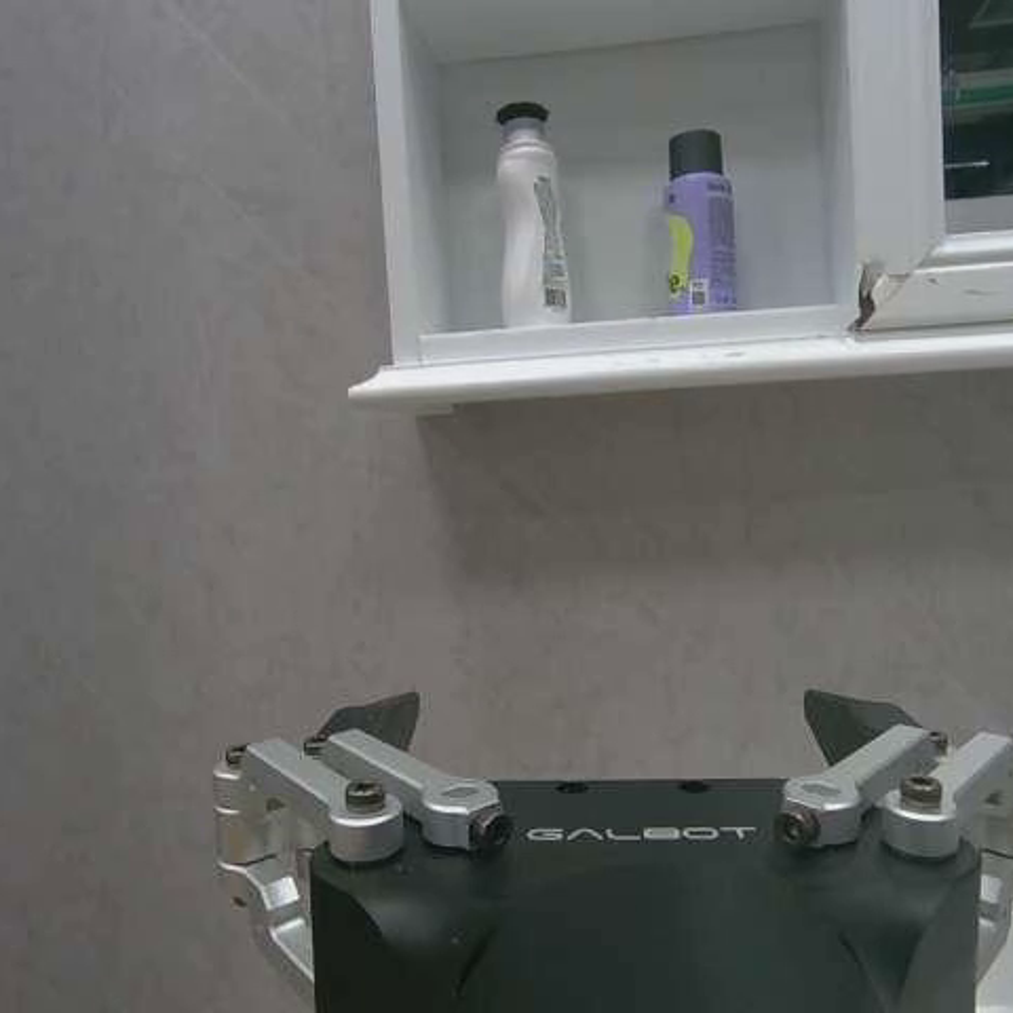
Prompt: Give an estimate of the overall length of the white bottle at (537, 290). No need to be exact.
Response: 11 cm

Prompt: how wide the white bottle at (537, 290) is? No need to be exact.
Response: 3 cm

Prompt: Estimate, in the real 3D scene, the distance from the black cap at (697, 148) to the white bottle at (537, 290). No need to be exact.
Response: 10 cm

